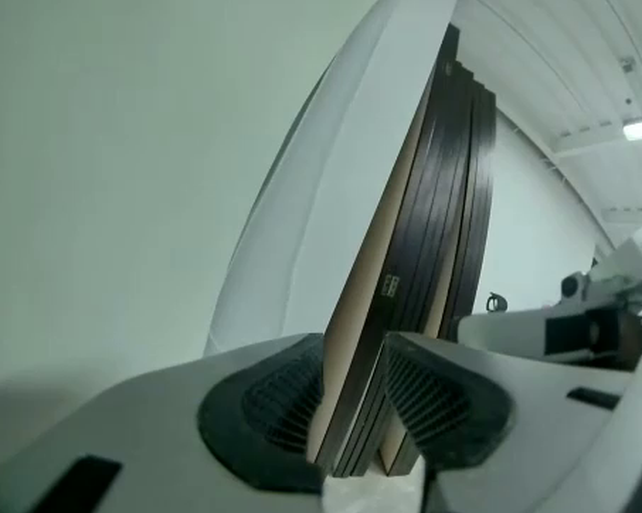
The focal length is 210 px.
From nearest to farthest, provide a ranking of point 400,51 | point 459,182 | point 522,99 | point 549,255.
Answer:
point 400,51 → point 459,182 → point 522,99 → point 549,255

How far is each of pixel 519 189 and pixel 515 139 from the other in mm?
591

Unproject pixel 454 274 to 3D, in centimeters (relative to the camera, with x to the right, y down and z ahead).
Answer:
(44.7, 7.1, 64.4)

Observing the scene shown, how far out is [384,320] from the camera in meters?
0.58

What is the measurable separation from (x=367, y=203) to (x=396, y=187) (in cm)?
16.5

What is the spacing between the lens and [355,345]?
0.57 m

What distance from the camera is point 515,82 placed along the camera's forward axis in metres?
1.10

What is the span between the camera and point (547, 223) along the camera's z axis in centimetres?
176.1

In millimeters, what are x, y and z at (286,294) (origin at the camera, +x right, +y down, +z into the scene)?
(-67, 74, 423)

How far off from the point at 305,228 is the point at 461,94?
2.591ft

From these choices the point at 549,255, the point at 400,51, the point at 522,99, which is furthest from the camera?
the point at 549,255

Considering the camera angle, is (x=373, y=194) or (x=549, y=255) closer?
(x=373, y=194)

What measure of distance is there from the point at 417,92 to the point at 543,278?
2.99 metres

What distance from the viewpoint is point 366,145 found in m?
0.40

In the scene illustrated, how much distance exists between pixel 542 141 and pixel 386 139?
9.051 ft

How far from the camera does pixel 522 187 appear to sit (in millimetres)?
1651

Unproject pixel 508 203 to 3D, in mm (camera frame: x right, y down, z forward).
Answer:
(1884, -494, 1631)

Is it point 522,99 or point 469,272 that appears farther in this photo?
point 522,99

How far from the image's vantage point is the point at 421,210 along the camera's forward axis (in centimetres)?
56.3

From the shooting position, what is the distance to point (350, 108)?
38.3 centimetres

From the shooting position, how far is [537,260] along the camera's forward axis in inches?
70.65

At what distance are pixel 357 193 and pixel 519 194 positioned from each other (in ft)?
8.00
